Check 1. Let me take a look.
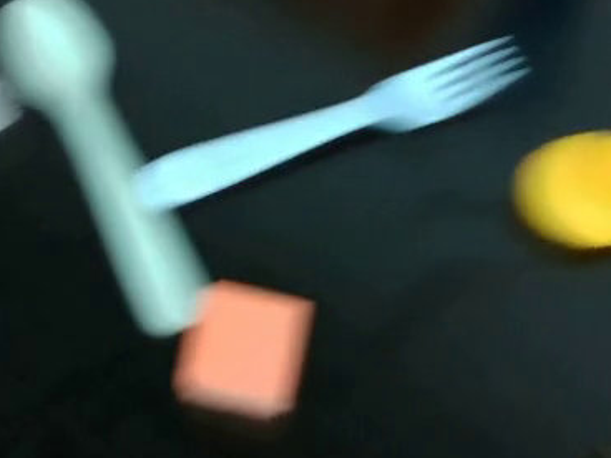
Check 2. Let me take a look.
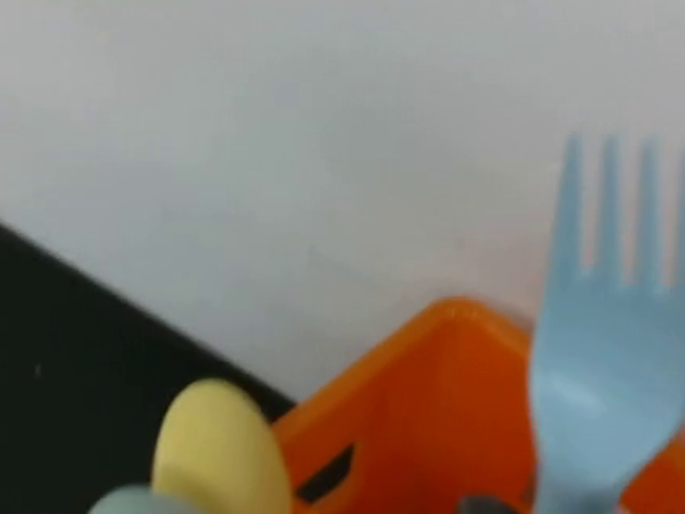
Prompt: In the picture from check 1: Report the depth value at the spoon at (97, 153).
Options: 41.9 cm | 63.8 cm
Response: 41.9 cm

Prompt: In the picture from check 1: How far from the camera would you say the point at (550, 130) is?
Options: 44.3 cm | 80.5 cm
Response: 44.3 cm

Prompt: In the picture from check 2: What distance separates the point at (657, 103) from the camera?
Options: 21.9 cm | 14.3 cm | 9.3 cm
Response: 21.9 cm

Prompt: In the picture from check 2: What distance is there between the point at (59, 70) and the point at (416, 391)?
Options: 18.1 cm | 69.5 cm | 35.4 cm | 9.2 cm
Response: 18.1 cm

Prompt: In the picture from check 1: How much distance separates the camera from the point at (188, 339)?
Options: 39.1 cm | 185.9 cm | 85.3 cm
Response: 39.1 cm

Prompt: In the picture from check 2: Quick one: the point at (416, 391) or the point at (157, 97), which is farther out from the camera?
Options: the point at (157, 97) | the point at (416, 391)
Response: the point at (157, 97)

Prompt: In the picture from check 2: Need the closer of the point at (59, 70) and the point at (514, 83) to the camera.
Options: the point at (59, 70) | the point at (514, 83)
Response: the point at (514, 83)

